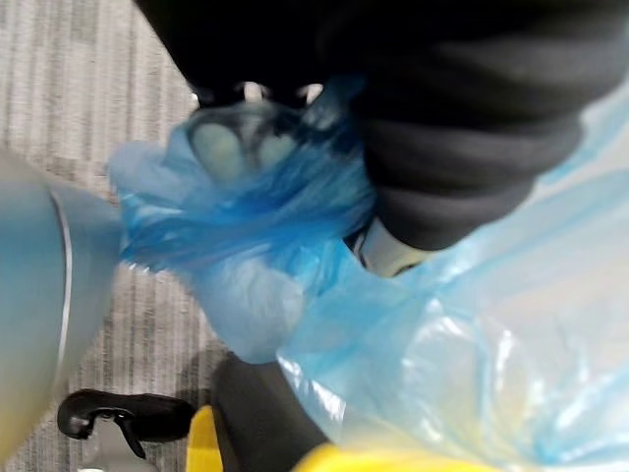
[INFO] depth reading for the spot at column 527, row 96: 4 centimeters
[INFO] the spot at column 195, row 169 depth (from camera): 10 centimeters
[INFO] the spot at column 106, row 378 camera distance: 49 centimeters
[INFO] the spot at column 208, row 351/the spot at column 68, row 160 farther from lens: The spot at column 208, row 351
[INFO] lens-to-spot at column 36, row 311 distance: 15 centimeters
